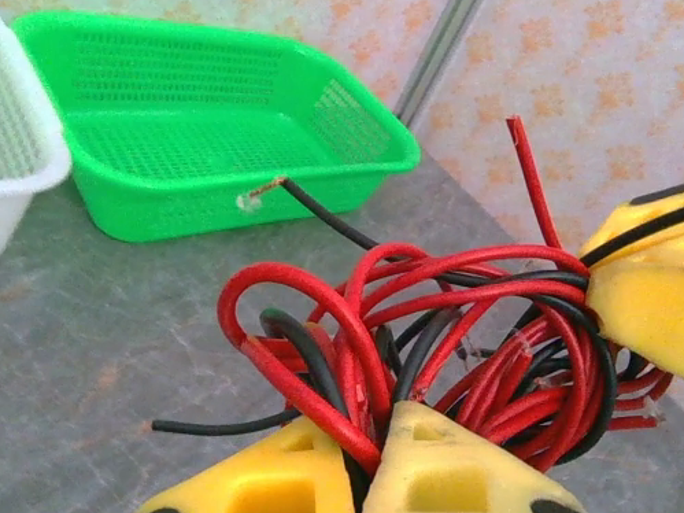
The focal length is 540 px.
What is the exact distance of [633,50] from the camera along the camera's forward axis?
649 mm

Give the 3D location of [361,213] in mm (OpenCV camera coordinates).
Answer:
(24, -52, 648)

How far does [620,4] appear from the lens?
2.136 feet

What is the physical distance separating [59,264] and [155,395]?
13.8 cm

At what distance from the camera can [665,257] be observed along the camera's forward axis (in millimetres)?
127

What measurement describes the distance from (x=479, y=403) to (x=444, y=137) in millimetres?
804

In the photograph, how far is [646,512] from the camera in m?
0.48

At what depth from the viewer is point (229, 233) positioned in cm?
53.3

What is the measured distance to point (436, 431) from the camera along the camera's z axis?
8.2 cm

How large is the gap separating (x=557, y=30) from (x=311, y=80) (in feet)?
1.13

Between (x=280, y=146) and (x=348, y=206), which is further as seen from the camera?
(x=280, y=146)

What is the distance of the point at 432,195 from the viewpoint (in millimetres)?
746

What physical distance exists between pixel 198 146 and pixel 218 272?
0.615ft

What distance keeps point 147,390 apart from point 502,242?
50.9cm

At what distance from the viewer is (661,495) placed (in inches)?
19.84

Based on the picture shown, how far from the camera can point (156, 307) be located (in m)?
0.44

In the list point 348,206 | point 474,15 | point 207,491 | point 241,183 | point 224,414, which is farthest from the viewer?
point 474,15

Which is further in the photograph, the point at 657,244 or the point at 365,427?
the point at 657,244

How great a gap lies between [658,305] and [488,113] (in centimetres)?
74.5

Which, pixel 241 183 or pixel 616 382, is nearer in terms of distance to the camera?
pixel 616 382

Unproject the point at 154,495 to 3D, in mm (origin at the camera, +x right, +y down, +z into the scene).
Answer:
(-116, 148, 341)

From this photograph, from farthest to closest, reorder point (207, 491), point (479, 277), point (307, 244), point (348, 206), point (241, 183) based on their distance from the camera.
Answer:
1. point (348, 206)
2. point (307, 244)
3. point (241, 183)
4. point (479, 277)
5. point (207, 491)

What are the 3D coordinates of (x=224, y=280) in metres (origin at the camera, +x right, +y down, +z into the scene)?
(-0.105, 0.021, 0.488)
